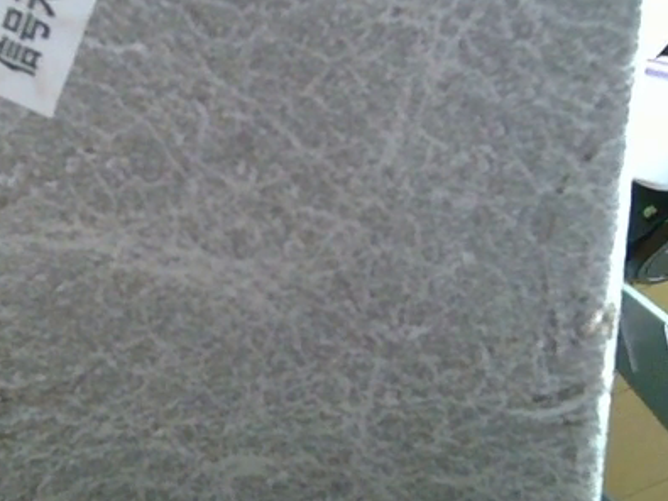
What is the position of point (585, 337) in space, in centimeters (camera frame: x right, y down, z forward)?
(2.4, 0.8, 6.5)

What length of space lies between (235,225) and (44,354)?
21mm

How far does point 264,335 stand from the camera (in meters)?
0.062

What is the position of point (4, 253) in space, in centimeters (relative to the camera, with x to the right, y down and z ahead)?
(-2.9, 0.0, 5.6)

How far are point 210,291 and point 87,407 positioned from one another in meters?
0.016

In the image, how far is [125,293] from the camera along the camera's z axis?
0.059 metres

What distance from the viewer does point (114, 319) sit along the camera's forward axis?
5.9cm

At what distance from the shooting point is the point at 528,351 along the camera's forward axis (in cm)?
6.6

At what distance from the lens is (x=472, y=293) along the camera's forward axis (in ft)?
0.209

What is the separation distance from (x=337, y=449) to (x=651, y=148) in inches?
13.30

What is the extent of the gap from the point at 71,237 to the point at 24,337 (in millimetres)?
10

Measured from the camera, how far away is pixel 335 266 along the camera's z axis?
61 mm

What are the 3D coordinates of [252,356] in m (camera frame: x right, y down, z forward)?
(-0.008, 0.010, 0.062)

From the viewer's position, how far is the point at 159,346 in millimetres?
60

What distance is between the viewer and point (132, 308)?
2.33 inches

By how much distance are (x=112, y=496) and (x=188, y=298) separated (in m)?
0.022

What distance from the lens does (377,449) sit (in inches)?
2.61
